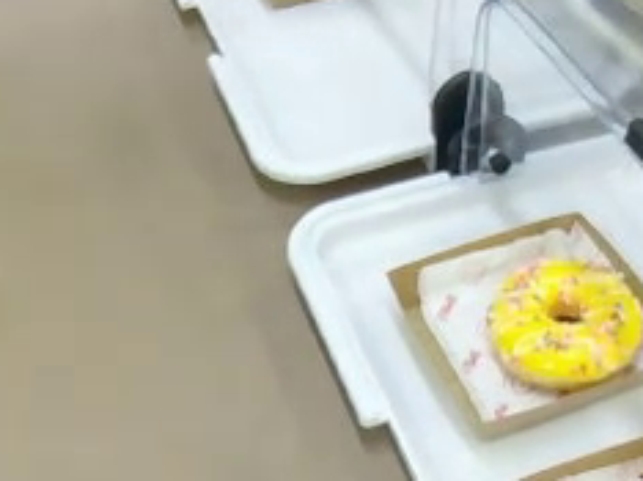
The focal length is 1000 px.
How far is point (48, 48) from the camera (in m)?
0.862
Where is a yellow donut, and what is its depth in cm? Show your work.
Location: (564, 322)
Endpoints: (490, 325), (641, 325)
Size in the image = 641 - 490 = 151 px
Physical size ≈ 9.2 cm
Distance = focal length · physical size / size in the image = 1000 · 9.2 / 151 = 60.9 cm
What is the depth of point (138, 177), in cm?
73.5
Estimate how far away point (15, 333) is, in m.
0.649
